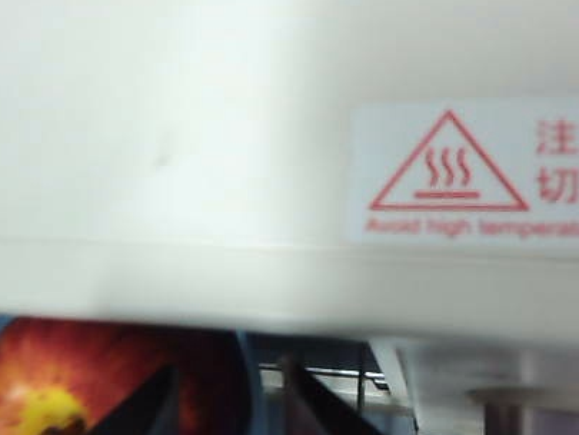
From the hand camera, give the red heat-warning label's vertical offset from the gripper centerline. (in inches) Round it. Write numbers in words.
Answer: Up: two inches
Self-check: in my camera frame, up or down to aim at the apple?
Answer: Down
